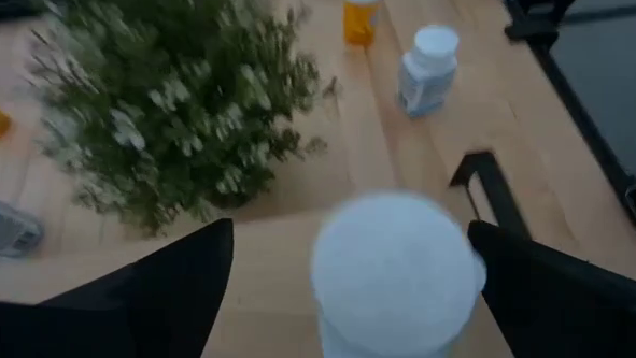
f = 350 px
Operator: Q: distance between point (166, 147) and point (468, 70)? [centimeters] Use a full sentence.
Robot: The vector from point (166, 147) to point (468, 70) has a length of 36.1 centimeters.
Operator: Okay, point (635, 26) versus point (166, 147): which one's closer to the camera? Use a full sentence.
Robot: Looking at point (635, 26) and point (166, 147), what sits nearer the lens is point (166, 147).
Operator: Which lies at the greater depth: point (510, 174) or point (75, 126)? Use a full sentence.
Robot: Ranking point (510, 174) and point (75, 126) by depth, the farther comes out as point (510, 174).
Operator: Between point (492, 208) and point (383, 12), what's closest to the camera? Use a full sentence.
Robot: Of point (492, 208) and point (383, 12), nearest the camera position is point (492, 208).
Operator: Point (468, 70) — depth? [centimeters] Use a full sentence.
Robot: The z-distance from the camera to point (468, 70) is 40.7 centimeters.
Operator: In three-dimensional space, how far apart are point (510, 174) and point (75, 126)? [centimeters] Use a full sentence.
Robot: As the crow flies, point (510, 174) to point (75, 126) is 35.7 centimeters.
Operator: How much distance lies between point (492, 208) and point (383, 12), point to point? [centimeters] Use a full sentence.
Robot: Measured in 3D, the distance from point (492, 208) to point (383, 12) is 39.4 centimeters.
